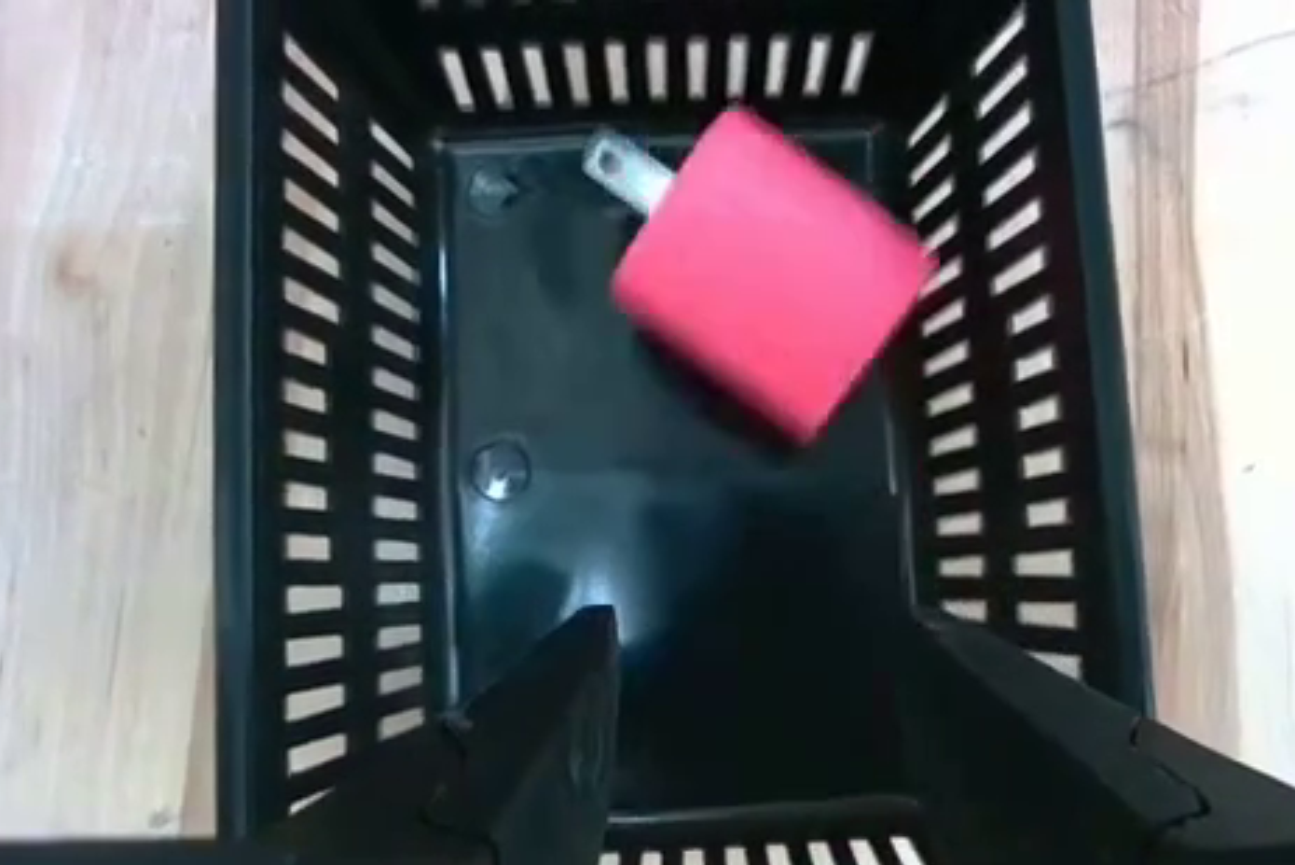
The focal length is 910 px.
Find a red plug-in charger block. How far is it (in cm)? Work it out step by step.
Position in the image: (770, 275)
Opposite edges: (666, 340), (805, 154)
Span in the image = √((805 - 666)² + (340 - 154)²) = 232 px
Real span ≈ 3.6 cm
Distance from the camera = focal length · real span / span in the image = 910 · 3.6 / 232 = 14.1 cm
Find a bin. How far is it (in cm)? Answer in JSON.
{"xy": [499, 474], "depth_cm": 16.7}
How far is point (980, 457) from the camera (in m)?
0.144
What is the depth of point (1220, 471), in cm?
17.2
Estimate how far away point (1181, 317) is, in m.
0.174
